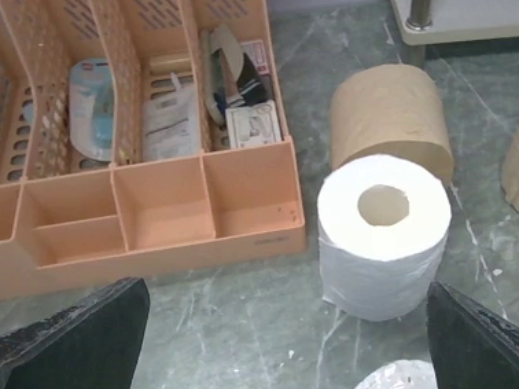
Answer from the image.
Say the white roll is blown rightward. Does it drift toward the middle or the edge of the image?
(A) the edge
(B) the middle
A
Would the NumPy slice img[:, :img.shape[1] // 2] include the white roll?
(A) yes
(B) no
B
